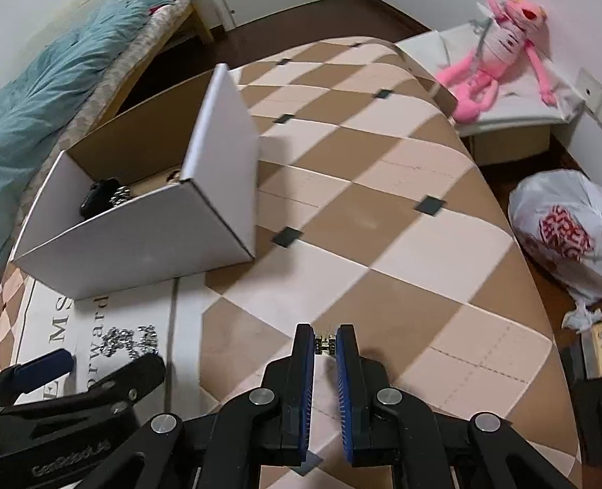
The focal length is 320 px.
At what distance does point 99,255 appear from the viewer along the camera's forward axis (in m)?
0.17

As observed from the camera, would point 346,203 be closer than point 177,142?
Yes

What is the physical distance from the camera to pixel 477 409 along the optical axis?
0.349 feet

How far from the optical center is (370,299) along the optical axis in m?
0.15

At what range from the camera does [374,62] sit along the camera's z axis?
26.3cm

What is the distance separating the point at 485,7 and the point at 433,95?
0.62 metres

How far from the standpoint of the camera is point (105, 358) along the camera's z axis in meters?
0.18

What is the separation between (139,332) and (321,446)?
13.1cm

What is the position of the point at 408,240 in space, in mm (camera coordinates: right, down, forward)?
(56, -2, 159)

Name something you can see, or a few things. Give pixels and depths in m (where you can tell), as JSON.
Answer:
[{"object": "teal blanket", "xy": [32, 119]}, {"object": "chain", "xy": [130, 341]}, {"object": "plastic bag", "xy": [574, 233], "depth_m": 0.366}, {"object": "checkered mat", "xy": [377, 238], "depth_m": 0.165}, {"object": "pink plush toy", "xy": [496, 52], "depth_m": 0.519}]

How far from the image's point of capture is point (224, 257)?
0.18 metres

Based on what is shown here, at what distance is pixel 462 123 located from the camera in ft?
1.62

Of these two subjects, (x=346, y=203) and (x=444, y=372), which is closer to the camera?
(x=444, y=372)

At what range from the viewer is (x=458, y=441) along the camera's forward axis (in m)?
0.06

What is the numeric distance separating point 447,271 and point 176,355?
152 millimetres

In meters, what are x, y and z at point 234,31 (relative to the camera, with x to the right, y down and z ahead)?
(-0.499, -1.515, 1.874)
